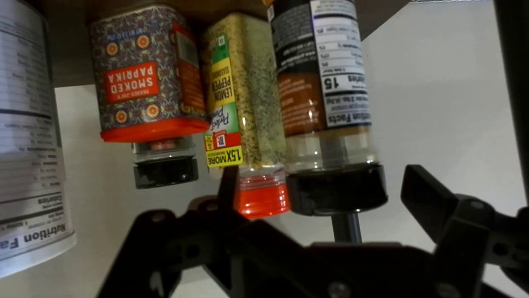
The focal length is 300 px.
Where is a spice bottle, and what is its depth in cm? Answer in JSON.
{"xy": [335, 171], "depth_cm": 14.7}
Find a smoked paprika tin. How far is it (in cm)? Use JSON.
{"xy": [142, 39], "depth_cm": 19.0}
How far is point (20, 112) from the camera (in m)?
0.152
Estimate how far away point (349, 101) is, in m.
0.150
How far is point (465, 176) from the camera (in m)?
0.516
